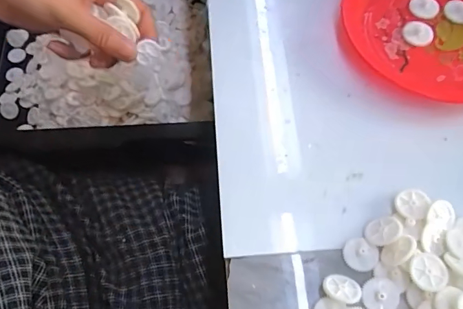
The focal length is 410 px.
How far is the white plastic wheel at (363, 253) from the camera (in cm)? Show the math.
Endpoints: (342, 255), (379, 255)
Actual size ≈ 2.3 cm
Size in the image = 379 − 342 = 37 px
Distance = focal length × actual size / size in the image = 410 × 2.3 / 37 = 25.5 cm
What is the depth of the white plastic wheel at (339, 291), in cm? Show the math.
Endpoints: (322, 281), (361, 297)
Actual size ≈ 2.5 cm
Size in the image = √((361 − 322)² + (297 − 281)²) = 42 px
Distance = focal length × actual size / size in the image = 410 × 2.5 / 42 = 24.4 cm
